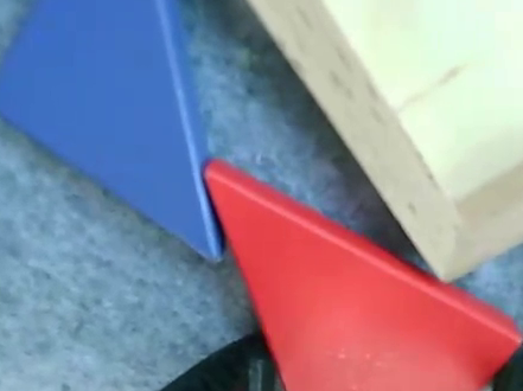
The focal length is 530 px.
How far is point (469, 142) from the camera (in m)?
0.091
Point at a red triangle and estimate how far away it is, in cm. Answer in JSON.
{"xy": [357, 333], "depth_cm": 10.0}
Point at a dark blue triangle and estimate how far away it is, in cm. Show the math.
Position in the image: (110, 79)
Opposite edges: (22, 130), (194, 96)
Size in the image = sqrt((194 - 22)^2 + (130 - 96)^2) = 175 px
Real size ≈ 2.8 cm
Distance = focal length * real size / size in the image = 530 * 2.8 / 175 = 8.5 cm
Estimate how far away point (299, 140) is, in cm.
9.4
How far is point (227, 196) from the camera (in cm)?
8.9
